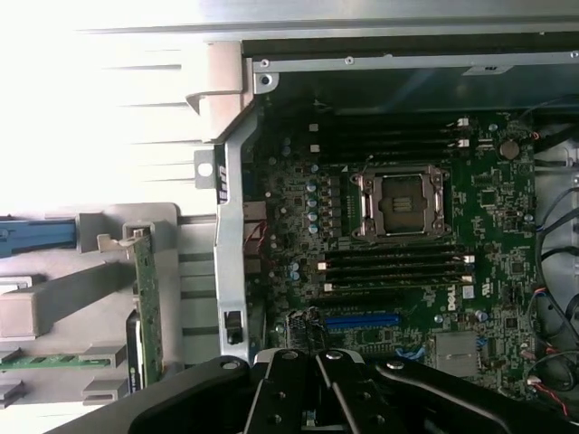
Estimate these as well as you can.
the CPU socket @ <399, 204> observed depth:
35.8cm
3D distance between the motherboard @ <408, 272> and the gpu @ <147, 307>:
25.1cm
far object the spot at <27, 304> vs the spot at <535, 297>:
the spot at <535, 297>
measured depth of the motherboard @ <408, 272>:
36.1cm
